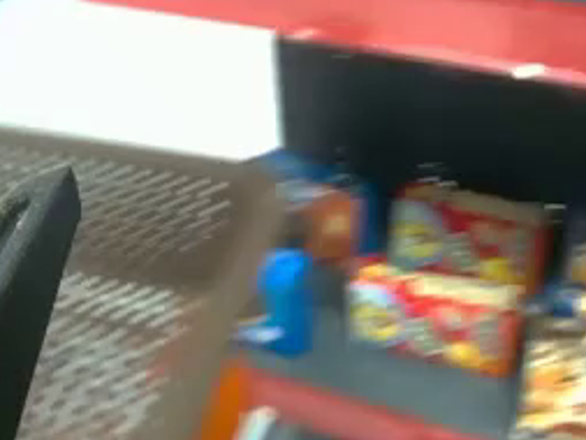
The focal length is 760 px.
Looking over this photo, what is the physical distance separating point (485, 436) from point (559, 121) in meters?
0.301

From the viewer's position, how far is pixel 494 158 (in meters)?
0.764

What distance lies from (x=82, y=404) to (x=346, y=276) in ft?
1.558

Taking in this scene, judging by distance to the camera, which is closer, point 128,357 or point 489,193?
point 128,357

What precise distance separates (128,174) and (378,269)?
385 mm

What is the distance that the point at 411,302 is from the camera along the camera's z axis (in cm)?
71.7

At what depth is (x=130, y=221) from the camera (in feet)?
1.348

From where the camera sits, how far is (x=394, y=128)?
79.0cm

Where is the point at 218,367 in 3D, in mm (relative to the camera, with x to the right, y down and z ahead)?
(-32, 65, 335)

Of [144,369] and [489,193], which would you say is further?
[489,193]

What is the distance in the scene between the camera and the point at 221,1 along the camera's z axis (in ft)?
1.559

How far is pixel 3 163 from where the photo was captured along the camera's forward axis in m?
0.414

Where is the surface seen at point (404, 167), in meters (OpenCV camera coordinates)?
(0.119, -0.055, 0.815)

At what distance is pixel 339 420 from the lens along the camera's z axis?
73.9cm

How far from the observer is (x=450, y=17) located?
0.440 m

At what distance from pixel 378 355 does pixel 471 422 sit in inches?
4.36

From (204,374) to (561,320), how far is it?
36.9cm

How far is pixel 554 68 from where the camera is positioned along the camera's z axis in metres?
0.424

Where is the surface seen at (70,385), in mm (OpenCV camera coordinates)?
(-113, 85, 391)

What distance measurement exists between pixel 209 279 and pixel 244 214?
49 mm
